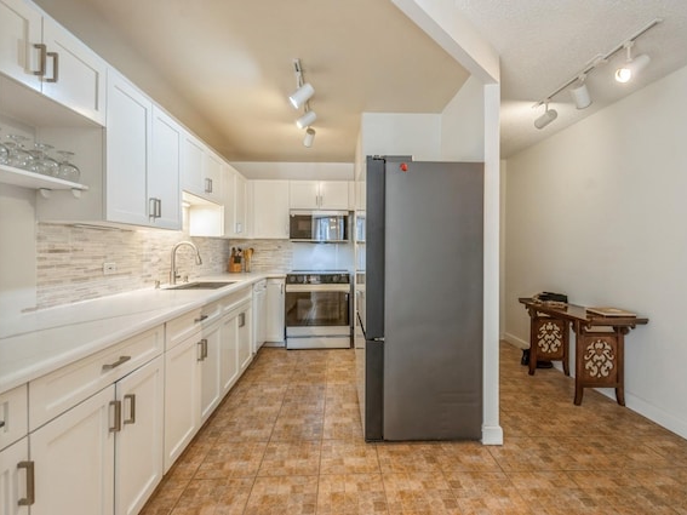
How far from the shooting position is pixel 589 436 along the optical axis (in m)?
2.25

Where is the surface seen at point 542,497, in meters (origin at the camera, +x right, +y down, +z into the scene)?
(0.98, 1.18, 1.70)

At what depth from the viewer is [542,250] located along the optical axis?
3.78m

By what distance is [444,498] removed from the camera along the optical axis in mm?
1704

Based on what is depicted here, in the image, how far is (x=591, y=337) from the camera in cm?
265

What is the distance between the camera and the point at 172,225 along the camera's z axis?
240 centimetres

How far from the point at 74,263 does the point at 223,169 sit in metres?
1.91

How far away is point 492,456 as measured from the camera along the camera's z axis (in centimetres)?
206

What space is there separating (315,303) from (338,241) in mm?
892

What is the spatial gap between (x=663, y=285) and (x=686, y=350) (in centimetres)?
44

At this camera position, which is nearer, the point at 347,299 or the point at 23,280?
the point at 23,280

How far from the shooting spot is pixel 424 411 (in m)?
2.20

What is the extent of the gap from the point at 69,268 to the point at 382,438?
207 centimetres

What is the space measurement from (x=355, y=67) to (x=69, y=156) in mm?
1776

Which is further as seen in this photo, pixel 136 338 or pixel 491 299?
pixel 491 299

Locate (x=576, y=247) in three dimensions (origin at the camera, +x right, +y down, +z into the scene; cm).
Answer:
(220, -9, 327)

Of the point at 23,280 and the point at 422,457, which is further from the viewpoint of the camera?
the point at 422,457

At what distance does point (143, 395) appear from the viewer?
5.03 feet

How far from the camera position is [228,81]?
8.58 ft

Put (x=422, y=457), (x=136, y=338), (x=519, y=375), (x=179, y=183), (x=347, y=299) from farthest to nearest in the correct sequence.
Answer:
(x=347, y=299), (x=519, y=375), (x=179, y=183), (x=422, y=457), (x=136, y=338)

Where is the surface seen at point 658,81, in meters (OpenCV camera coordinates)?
(2.21, -1.23, 2.42)

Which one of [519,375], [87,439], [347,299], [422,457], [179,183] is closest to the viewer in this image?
[87,439]

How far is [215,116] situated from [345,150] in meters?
1.61
